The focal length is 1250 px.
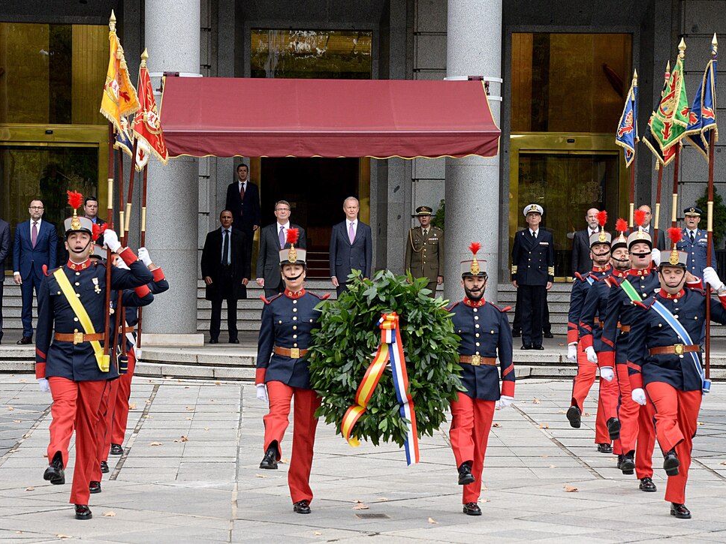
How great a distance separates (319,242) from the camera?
919 inches

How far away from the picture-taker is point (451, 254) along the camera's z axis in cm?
1802

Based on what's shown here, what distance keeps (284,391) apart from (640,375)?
2648 mm

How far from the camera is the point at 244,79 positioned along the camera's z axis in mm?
18635

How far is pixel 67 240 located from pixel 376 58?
49.4 ft

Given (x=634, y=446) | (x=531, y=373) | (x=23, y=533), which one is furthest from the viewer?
(x=531, y=373)

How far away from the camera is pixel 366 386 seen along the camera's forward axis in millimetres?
8422

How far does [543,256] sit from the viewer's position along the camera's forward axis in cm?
1800

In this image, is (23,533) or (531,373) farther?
(531,373)

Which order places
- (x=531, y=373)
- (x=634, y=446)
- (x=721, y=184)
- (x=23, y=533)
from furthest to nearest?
(x=721, y=184), (x=531, y=373), (x=634, y=446), (x=23, y=533)

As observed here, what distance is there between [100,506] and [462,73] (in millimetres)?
10735

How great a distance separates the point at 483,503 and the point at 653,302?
1.99m

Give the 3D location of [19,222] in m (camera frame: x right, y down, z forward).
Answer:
(-6.41, -0.93, 23.43)

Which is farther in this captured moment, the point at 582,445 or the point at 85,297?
the point at 582,445

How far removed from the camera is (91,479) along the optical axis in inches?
364

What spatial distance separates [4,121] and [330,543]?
57.4 feet

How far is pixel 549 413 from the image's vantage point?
1387 cm

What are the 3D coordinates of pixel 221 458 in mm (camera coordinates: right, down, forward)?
(-1231, 1622, 10874)

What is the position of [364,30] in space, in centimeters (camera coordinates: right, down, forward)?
(3, -455, 2358)

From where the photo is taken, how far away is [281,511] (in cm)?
872

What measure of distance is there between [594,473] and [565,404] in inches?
165

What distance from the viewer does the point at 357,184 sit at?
2350 cm
